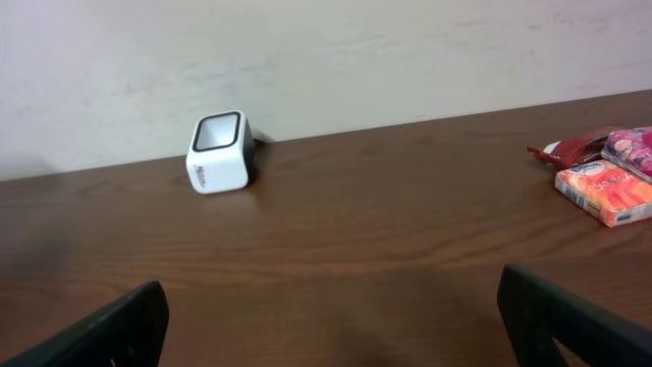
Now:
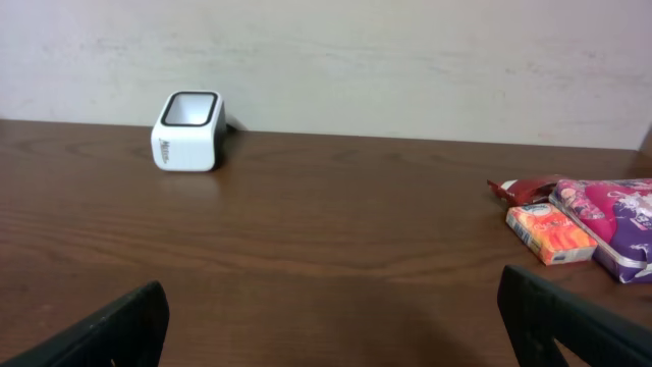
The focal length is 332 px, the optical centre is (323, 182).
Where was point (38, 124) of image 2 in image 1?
[90, 172]
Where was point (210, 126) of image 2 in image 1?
[238, 145]
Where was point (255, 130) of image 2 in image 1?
[282, 140]
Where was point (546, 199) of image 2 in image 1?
[598, 155]
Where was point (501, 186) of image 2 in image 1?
[543, 150]
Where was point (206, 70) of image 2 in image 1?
[226, 92]
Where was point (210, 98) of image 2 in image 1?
[234, 117]
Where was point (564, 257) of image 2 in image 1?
[630, 215]
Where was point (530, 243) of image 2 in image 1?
[586, 206]
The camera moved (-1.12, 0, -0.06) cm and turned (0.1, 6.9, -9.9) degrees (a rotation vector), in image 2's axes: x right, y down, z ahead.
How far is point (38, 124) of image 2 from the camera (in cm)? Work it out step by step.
Match in image 1: (90, 172)
Lens distortion: small
With the camera's turn undone = (90, 172) rotated by (-0.1, -6.9, 9.9) degrees = (31, 124)
Shift in x = 31 - 38 = -7 px, too small to triangulate
Estimated depth ~ 61.6 cm
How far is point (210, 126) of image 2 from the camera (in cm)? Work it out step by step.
Match in image 1: (238, 145)
Lens distortion: small
With the camera's turn undone = (238, 145) rotated by (-0.1, -6.9, 9.9) degrees = (202, 126)
Shift in x = 202 - 210 = -8 px, too small to triangulate
Estimated depth ~ 46.2 cm
